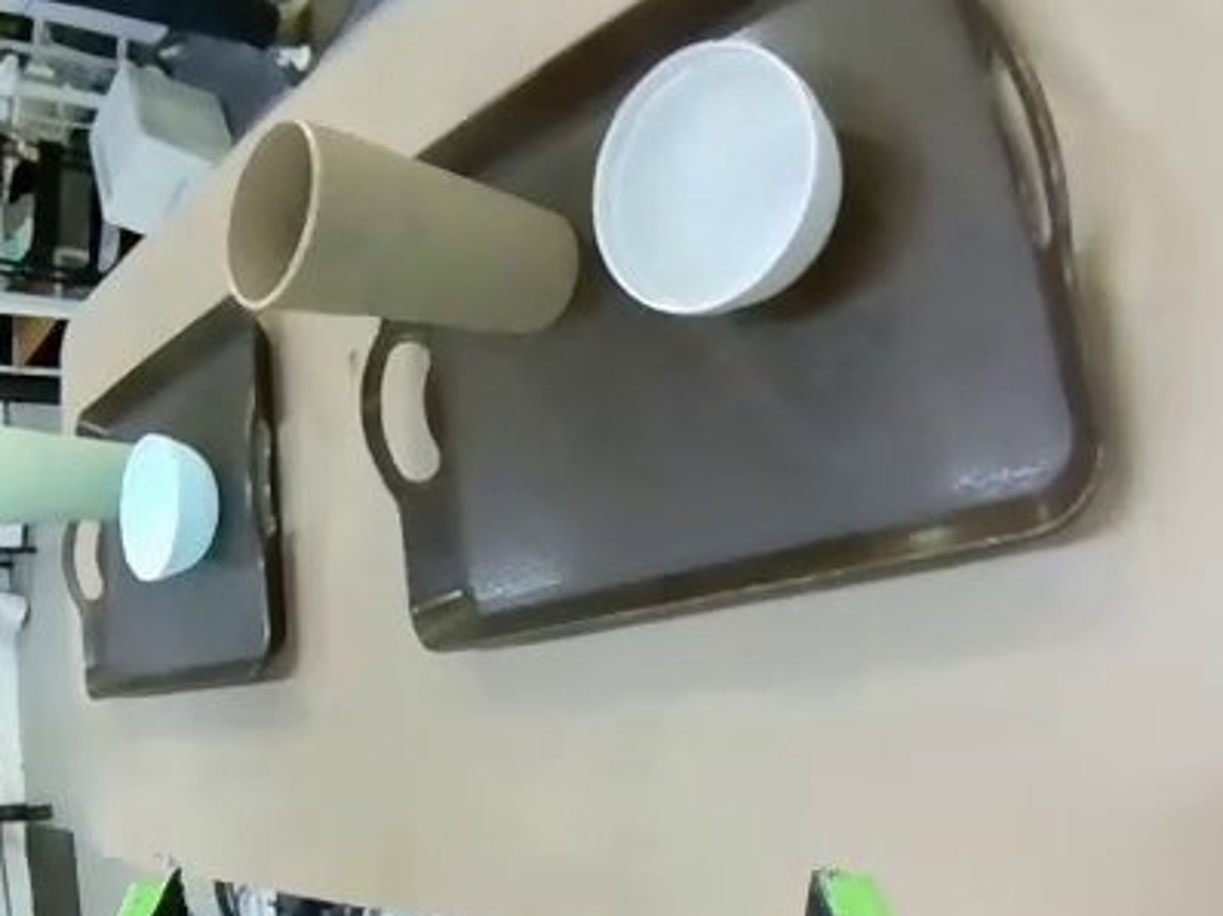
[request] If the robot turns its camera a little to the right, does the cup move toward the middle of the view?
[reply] No
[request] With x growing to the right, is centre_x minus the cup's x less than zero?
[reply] No
